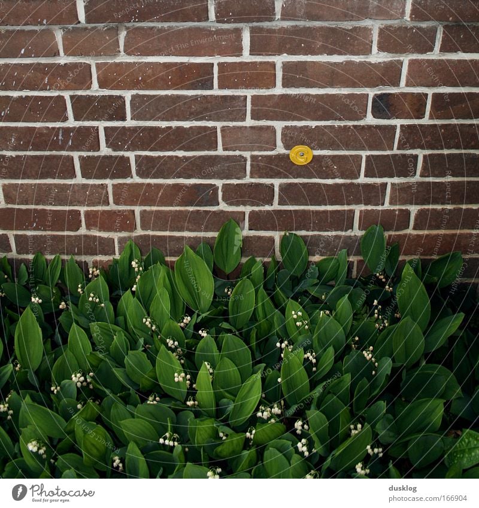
Determine the physical width of the green leaf seen at (413, 298). Measure in m.
roughly 0.05 metres
How long do you think the red brick seen at (311, 40) is? Measure in m.
roughly 0.21 metres
In this picture, how far from the camera is the green leaf seen at (413, 298)? Measure in m.
roughly 1.43 metres
